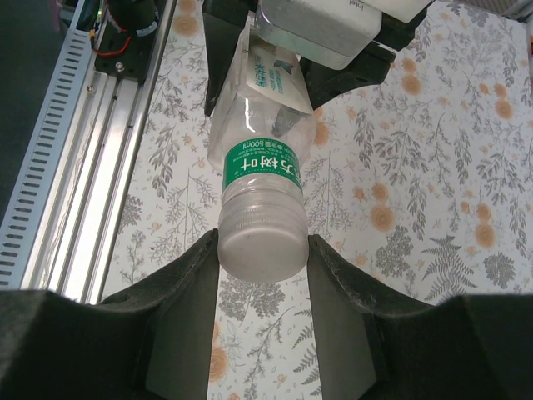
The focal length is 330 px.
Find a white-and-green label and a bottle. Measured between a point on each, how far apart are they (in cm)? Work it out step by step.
White-and-green label: at (256, 156), depth ~ 16.0 cm
Bottle: at (263, 124), depth ~ 17.9 cm
Gap in the image plane ~ 2.0 cm
Depth gap = 17.9 - 16.0 = 1.9 cm
Total distance = sqrt(gap in the image plane**2 + depth gap**2) = sqrt(2.0**2 + 1.9**2) = 2.8 cm
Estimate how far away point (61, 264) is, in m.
0.40
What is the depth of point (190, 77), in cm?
49.9
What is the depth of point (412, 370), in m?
0.05
